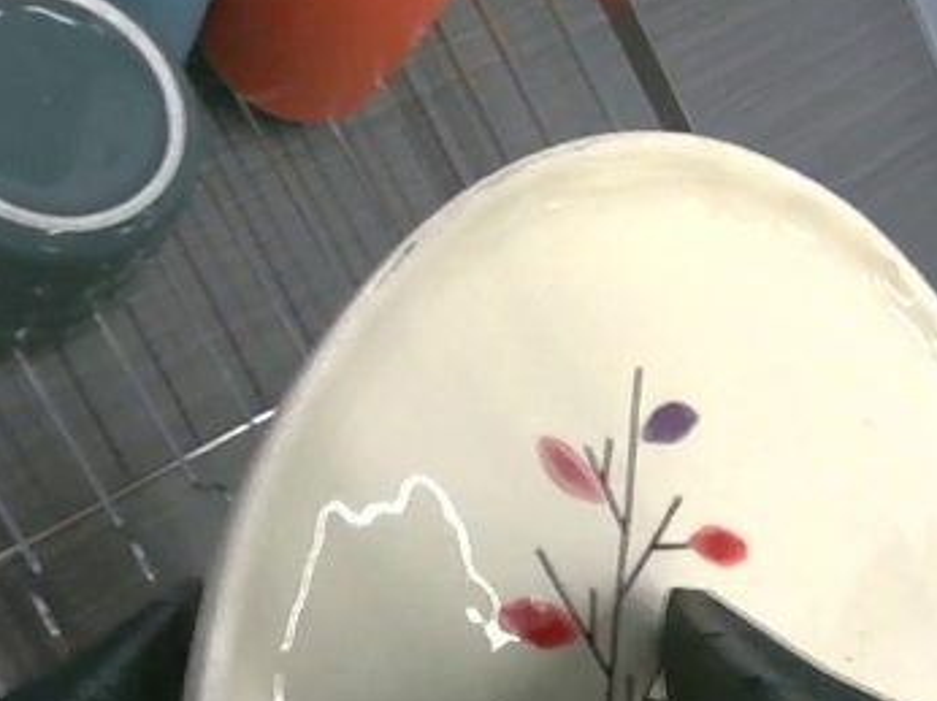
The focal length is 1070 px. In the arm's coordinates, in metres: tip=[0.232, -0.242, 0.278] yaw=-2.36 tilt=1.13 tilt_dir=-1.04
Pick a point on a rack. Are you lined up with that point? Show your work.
Rack: pixel (12, 499)
Spot straight below the gripper: (444, 593)
Gap right in the picture ≈ -0.034 m
Gap up in the picture ≈ 0.048 m
Picture right, in the arm's axes = (cos(yaw), sin(yaw)) = (cos(-2.36), sin(-2.36)) = (-0.710, -0.704)
Picture up, in the arm's axes = (-sin(yaw), cos(yaw)) = (0.704, -0.710)
Move = gap right × picture right + gap up × picture up = -0.034 × (-0.710, -0.704) + 0.048 × (0.704, -0.710) = (0.058, -0.010) m
Goal = tip + move = (0.232, -0.242) + (0.058, -0.010) = (0.290, -0.252) m
Length of the move = √(0.058² + (-0.010)²) = 0.059 m
Lined up (within 0.02 m)? 0.059 ≥ 0.02, so no
